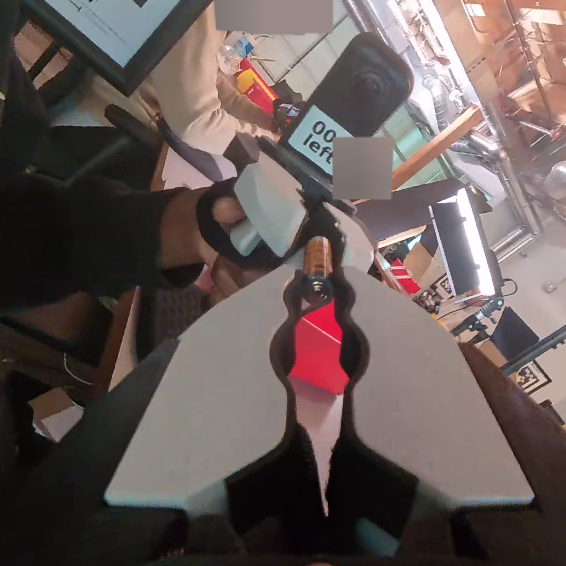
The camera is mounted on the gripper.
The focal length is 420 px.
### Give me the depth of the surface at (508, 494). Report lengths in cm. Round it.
6

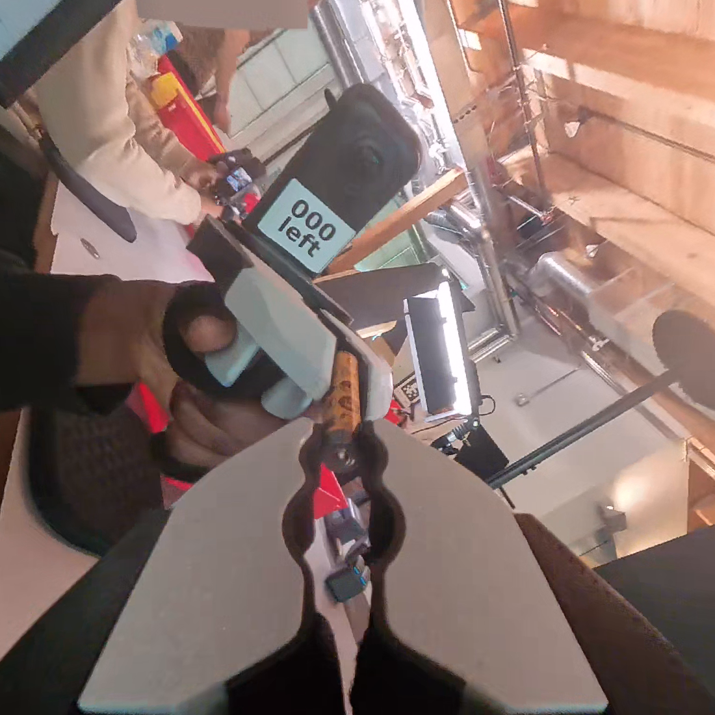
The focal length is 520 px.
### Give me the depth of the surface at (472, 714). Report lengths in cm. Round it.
6

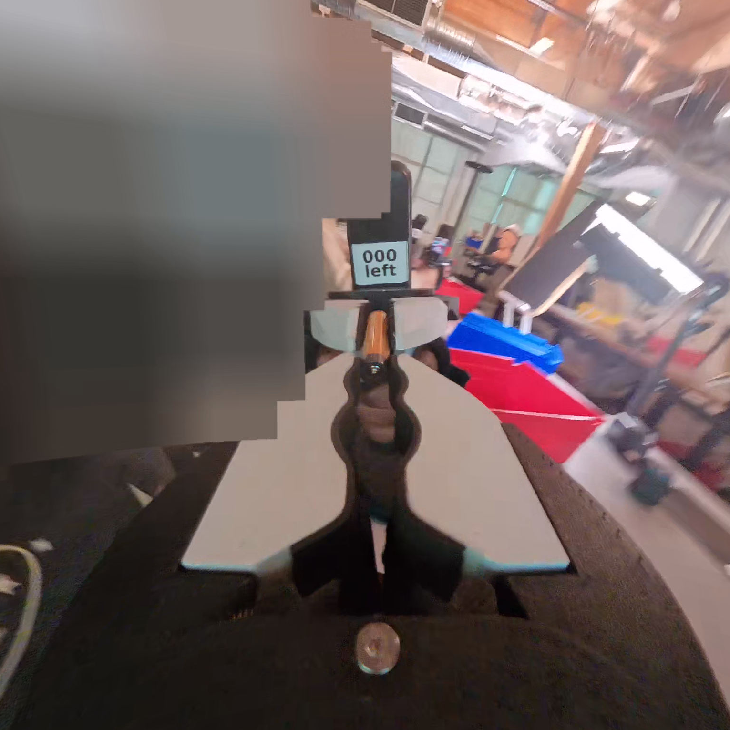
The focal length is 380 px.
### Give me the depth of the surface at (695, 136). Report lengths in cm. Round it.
436

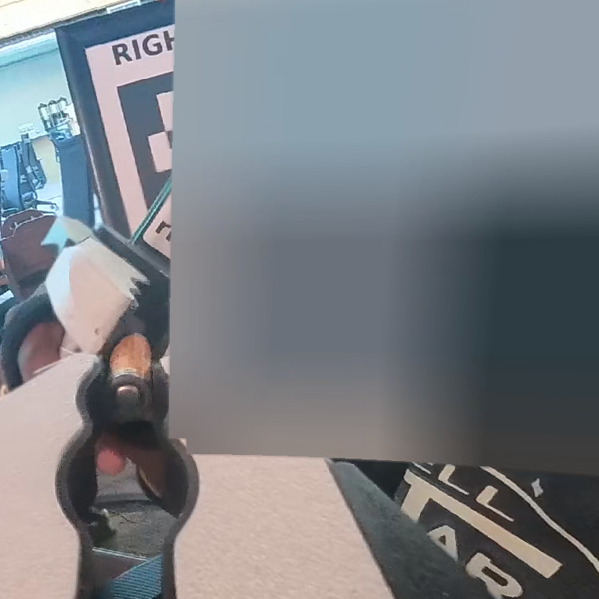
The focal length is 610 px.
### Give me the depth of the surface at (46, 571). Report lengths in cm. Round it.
7

